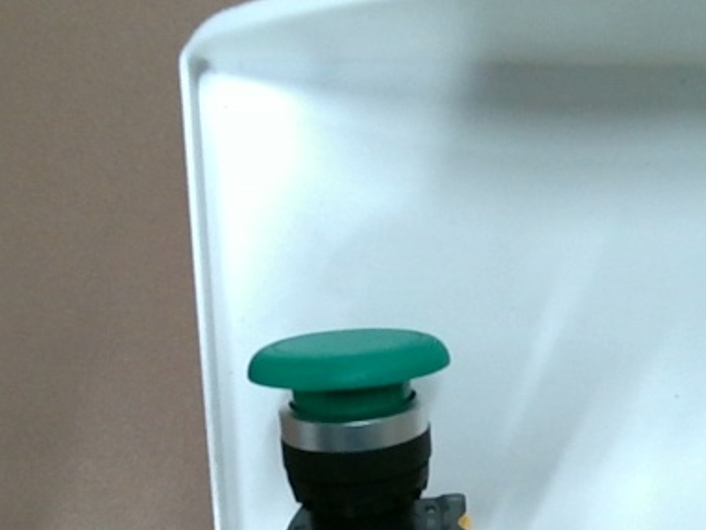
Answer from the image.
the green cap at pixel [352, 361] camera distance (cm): 13.2
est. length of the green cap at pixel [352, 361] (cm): 3.5
